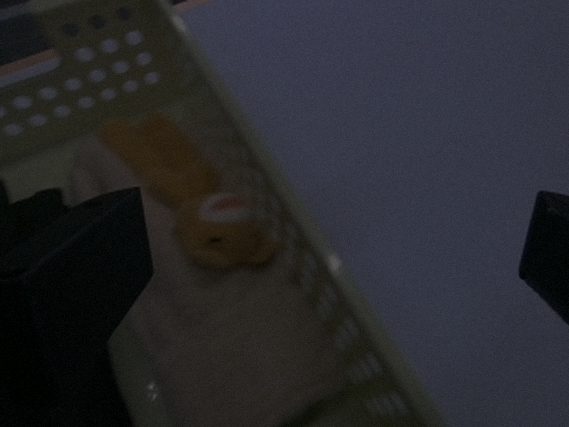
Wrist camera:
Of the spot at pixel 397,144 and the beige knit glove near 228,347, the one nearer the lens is the beige knit glove near 228,347.
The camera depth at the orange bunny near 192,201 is 18.4 cm.
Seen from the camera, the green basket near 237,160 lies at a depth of 19.7 cm.
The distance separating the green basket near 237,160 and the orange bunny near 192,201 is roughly 3.1 cm.
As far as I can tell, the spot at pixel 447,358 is 19.9 cm from the camera.
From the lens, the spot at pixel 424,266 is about 22.3 cm away.
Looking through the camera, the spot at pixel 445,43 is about 30.8 cm away.
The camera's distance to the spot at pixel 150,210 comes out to 19.4 cm.
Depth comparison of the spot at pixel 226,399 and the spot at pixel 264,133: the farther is the spot at pixel 264,133.
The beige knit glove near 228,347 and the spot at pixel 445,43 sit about 28.9 cm from each other.
